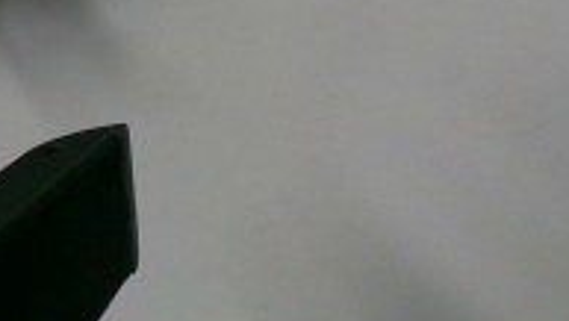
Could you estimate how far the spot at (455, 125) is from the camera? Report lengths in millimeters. Maybe 198 mm.
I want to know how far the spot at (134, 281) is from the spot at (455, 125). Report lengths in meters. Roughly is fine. Around 0.11 m.
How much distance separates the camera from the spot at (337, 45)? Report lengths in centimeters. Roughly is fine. 24 cm or so.
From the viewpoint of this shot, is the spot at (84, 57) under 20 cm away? No.
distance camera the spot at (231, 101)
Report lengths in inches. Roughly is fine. Depth: 10 in.
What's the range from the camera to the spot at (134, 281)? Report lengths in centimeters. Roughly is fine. 21 cm, roughly.
